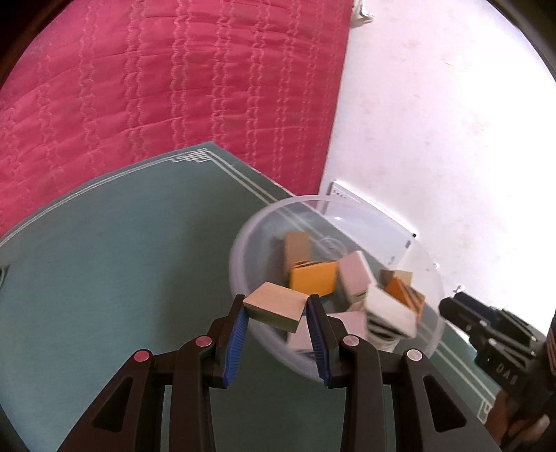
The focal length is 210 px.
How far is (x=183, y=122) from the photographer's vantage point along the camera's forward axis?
385 millimetres

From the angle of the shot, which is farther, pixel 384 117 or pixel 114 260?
pixel 384 117

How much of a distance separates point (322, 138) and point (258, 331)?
0.749 m

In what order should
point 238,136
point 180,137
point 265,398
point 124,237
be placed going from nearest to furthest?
point 265,398 < point 124,237 < point 180,137 < point 238,136

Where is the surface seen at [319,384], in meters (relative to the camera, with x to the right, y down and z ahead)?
(0.032, 0.108, 0.138)

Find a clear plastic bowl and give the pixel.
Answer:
[240,250]

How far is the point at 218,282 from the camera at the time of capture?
0.642 ft

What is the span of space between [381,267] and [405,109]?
600 mm

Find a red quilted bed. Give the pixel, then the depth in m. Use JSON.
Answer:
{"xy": [156, 87], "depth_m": 0.291}

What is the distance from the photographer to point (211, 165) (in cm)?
36.1

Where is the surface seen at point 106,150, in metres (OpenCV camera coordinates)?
(-0.345, -0.188, 0.296)

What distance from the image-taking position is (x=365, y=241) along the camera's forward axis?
26.4 centimetres

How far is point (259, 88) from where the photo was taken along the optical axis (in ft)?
1.444

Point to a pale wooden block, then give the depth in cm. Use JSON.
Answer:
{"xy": [275, 306], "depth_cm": 10.5}

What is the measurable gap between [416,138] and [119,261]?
0.787 m

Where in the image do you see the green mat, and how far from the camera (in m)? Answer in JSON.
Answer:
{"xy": [104, 278], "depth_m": 0.172}

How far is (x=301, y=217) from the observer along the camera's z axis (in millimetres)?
264

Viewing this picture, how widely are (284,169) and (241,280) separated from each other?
583 millimetres

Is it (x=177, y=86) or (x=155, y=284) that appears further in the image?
(x=177, y=86)

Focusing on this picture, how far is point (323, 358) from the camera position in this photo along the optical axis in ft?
0.227

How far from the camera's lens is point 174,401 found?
0.045 meters
